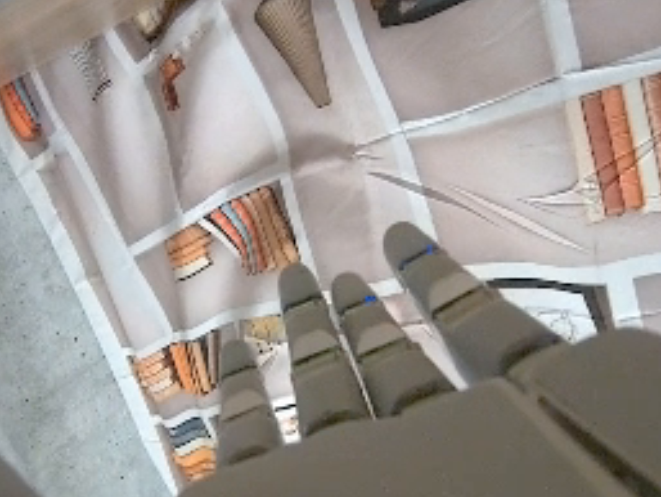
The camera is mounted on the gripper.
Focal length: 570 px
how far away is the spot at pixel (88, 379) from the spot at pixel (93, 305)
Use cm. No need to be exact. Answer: about 18 cm
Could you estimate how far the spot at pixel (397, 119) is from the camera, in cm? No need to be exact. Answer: about 61 cm
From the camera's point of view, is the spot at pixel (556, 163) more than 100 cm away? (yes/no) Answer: no
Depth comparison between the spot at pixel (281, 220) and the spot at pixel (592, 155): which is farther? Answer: the spot at pixel (281, 220)
